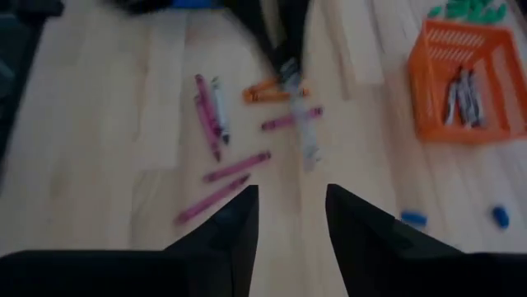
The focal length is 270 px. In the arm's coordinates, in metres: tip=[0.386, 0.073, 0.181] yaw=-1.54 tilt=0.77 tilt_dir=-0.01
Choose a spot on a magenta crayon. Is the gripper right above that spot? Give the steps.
Magenta crayon: at (211, 200)
Spot straight below the gripper: (268, 238)
Offset right in the image ≈ -0.064 m
Offset up in the image ≈ 0.039 m
Image right, in the arm's axes = (cos(yaw), sin(yaw)) = (cos(-1.54), sin(-1.54)) = (0.031, -1.000)
Image up, in the arm's axes = (-sin(yaw), cos(yaw)) = (1.000, 0.031)
Move = offset right · image right + offset up · image up = -0.064 · (0.031, -1.000) + 0.039 · (1.000, 0.031) = (0.037, 0.065) m
Goal = tip + move = (0.386, 0.073) + (0.037, 0.065) = (0.423, 0.138) m
Length of the move = √(0.037² + 0.065²) = 0.075 m
Lined up (within 0.02 m)? 0.075 ≥ 0.02, so no
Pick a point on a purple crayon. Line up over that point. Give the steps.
Purple crayon: at (282, 122)
Spot straight below the gripper: (268, 238)
Offset right in the image ≈ 0.017 m
Offset up in the image ≈ 0.135 m
Image right, in the arm's axes = (cos(yaw), sin(yaw)) = (cos(-1.54), sin(-1.54)) = (0.031, -1.000)
Image up, in the arm's axes = (-sin(yaw), cos(yaw)) = (1.000, 0.031)
Move = offset right · image right + offset up · image up = 0.017 · (0.031, -1.000) + 0.135 · (1.000, 0.031) = (0.136, -0.013) m
Goal = tip + move = (0.386, 0.073) + (0.136, -0.013) = (0.522, 0.060) m
Length of the move = √(0.136² + (-0.013)²) = 0.137 m
Already lined up (within 0.02 m)? 0.137 ≥ 0.02, so no
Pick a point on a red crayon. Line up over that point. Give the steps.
Red crayon: at (200, 81)
Spot straight below the gripper: (268, 238)
Offset right in the image ≈ -0.089 m
Offset up in the image ≈ 0.193 m
Image right, in the arm's axes = (cos(yaw), sin(yaw)) = (cos(-1.54), sin(-1.54)) = (0.031, -1.000)
Image up, in the arm's axes = (-sin(yaw), cos(yaw)) = (1.000, 0.031)
Move = offset right · image right + offset up · image up = -0.089 · (0.031, -1.000) + 0.193 · (1.000, 0.031) = (0.190, 0.095) m
Goal = tip + move = (0.386, 0.073) + (0.190, 0.095) = (0.576, 0.168) m
Length of the move = √(0.190² + 0.095²) = 0.212 m
Already lined up (within 0.02 m)? 0.212 ≥ 0.02, so no
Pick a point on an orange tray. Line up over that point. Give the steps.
Orange tray: at (476, 48)
Spot straight below the gripper: (268, 238)
Offset right in the image ≈ 0.275 m
Offset up in the image ≈ 0.238 m
Image right, in the arm's axes = (cos(yaw), sin(yaw)) = (cos(-1.54), sin(-1.54)) = (0.031, -1.000)
Image up, in the arm's axes = (-sin(yaw), cos(yaw)) = (1.000, 0.031)
Move = offset right · image right + offset up · image up = 0.275 · (0.031, -1.000) + 0.238 · (1.000, 0.031) = (0.247, -0.268) m
Goal = tip + move = (0.386, 0.073) + (0.247, -0.268) = (0.633, -0.195) m
Length of the move = √(0.247² + (-0.268)²) = 0.364 m
Already lined up (within 0.02 m)? 0.364 ≥ 0.02, so no
